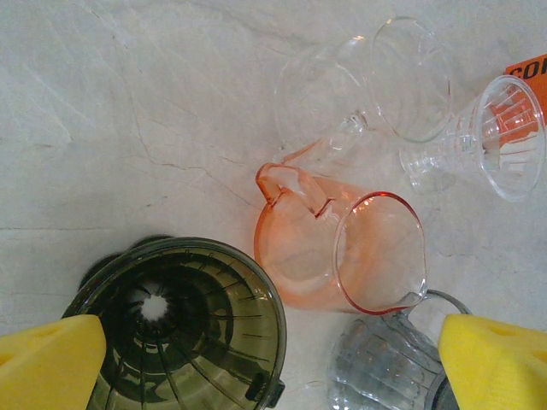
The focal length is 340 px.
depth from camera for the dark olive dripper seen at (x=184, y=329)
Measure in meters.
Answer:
About 0.213 m.
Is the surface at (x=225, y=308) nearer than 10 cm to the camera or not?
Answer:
No.
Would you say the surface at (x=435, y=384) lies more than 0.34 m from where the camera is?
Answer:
No.
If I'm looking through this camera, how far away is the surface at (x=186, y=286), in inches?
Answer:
About 8.0 in.
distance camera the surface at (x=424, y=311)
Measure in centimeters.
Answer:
About 34.8 cm.
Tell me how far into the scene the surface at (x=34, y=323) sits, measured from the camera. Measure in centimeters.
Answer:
About 19.1 cm.
